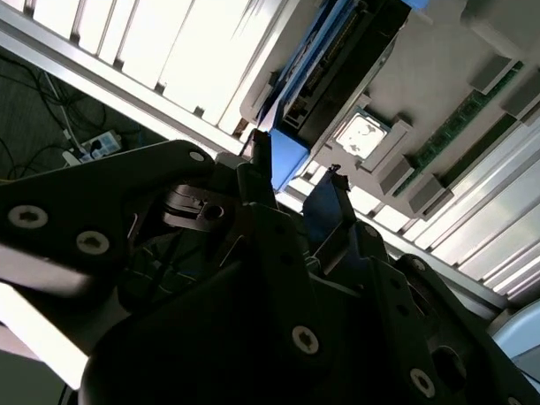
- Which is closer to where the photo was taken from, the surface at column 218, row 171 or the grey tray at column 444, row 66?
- the surface at column 218, row 171
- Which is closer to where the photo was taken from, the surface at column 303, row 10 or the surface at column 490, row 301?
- the surface at column 303, row 10
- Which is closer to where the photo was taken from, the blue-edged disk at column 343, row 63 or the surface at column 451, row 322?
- the surface at column 451, row 322
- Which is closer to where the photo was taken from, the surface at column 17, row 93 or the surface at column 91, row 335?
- the surface at column 91, row 335
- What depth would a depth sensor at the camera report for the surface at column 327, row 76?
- 15 centimetres
